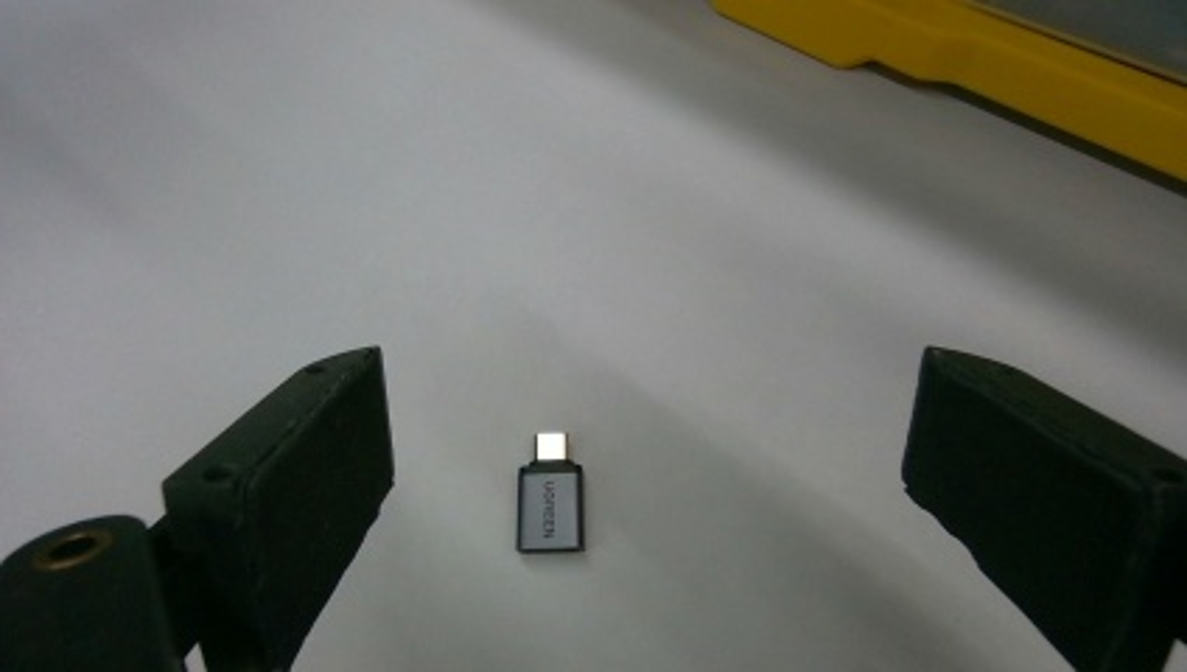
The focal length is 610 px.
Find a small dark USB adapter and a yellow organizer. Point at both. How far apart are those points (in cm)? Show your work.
Small dark USB adapter: pixel (550, 533), depth ≈ 12.9 cm
Yellow organizer: pixel (950, 43), depth ≈ 16.6 cm
Difference in the image plane ≈ 16.3 cm
Depth difference = 16.6 - 12.9 = 3.7 cm
Straight-line distance = √(difference in the image plane² + depth difference²) = √(16.3² + 3.7²) = 16.7 cm
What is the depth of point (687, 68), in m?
0.198
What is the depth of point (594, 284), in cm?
16.1
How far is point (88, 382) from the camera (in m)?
0.156
